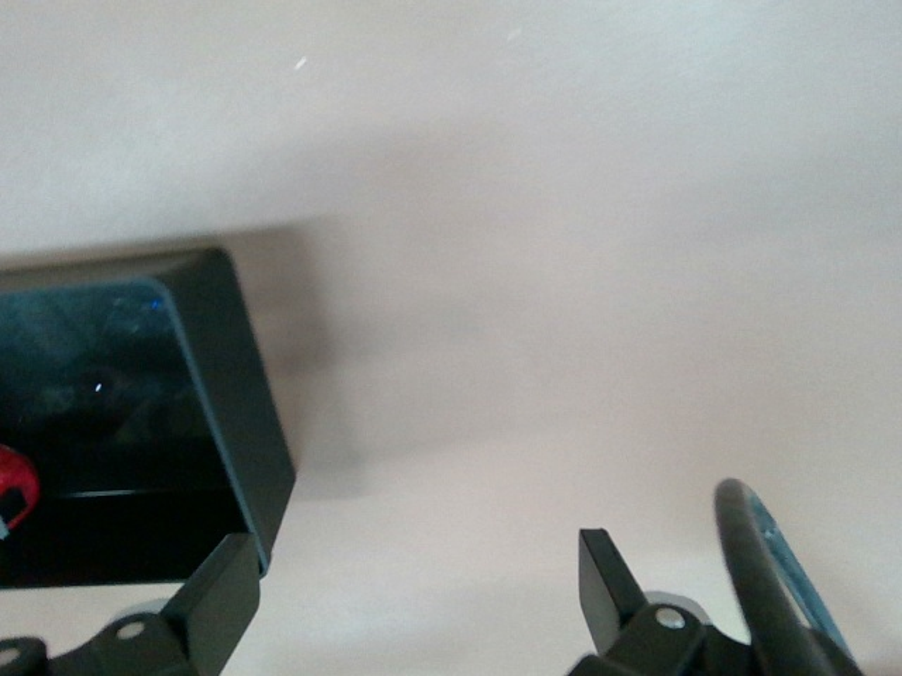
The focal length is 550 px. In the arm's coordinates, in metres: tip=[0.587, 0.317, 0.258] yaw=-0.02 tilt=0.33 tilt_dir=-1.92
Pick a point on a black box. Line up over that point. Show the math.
Black box: at (136, 402)
Going straight down, the gripper lands at: (474, 271)
Offset right in the image ≈ -0.276 m
Offset up in the image ≈ -0.106 m
Image right, in the arm's axes = (cos(yaw), sin(yaw)) = (cos(-0.02), sin(-0.02)) = (1.000, -0.020)
Image up, in the arm's axes = (-sin(yaw), cos(yaw)) = (0.020, 1.000)
Move = offset right × image right + offset up × image up = -0.276 × (1.000, -0.020) + (-0.106) × (0.020, 1.000) = (-0.278, -0.100) m
Goal = tip + move = (0.587, 0.317) + (-0.278, -0.100) = (0.309, 0.217) m
Distance to move = √((-0.278)² + (-0.100)²) = 0.295 m
Lined up already (within 0.02 m)? 0.295 ≥ 0.02, so no
